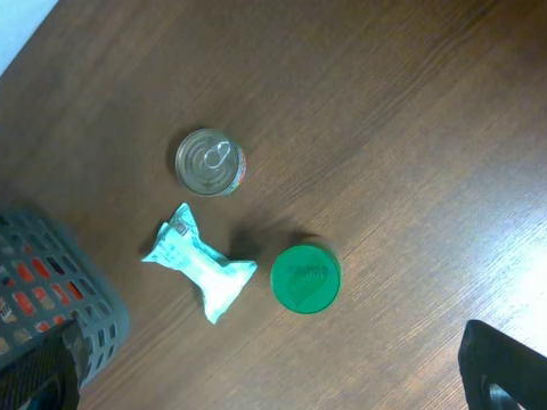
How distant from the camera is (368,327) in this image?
1.369 ft

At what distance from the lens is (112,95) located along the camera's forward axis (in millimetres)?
474

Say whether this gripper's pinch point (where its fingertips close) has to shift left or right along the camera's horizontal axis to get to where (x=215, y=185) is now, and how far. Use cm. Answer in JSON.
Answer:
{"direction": "left", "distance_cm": 6.5}

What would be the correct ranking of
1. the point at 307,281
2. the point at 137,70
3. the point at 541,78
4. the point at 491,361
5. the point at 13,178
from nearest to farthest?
the point at 491,361 < the point at 307,281 < the point at 541,78 < the point at 137,70 < the point at 13,178

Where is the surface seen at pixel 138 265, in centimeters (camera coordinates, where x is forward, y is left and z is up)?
(47.2, 17.2, -7.8)

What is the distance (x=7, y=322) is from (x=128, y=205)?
0.636ft

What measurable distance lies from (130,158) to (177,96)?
0.100 meters

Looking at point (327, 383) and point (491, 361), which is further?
point (327, 383)

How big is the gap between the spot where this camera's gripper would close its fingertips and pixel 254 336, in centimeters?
37.1

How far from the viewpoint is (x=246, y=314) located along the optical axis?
44.5 centimetres

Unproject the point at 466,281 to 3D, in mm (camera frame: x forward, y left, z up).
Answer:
(396, -208, -83)

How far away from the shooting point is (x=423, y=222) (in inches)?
15.87

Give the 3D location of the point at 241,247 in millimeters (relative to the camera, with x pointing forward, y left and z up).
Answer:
(445, 39, -51)

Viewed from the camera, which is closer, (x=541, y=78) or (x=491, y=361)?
(x=491, y=361)

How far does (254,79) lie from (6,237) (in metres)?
0.328

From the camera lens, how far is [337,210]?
421mm

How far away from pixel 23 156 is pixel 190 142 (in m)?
0.262

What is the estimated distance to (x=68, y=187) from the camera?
1.605ft

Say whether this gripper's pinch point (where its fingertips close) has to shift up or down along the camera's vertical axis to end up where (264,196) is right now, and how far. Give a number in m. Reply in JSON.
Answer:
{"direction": "up", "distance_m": 0.045}

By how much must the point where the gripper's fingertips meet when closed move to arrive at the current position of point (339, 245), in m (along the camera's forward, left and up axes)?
(0.327, -0.075, -0.012)

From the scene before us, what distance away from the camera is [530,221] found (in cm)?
38.2

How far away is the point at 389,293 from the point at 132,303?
0.317m

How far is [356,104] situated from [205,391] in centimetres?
39.0

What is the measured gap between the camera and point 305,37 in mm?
424

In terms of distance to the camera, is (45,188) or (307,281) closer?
(307,281)

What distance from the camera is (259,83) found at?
0.436m

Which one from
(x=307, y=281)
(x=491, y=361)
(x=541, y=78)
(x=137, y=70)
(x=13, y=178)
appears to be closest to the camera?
(x=491, y=361)
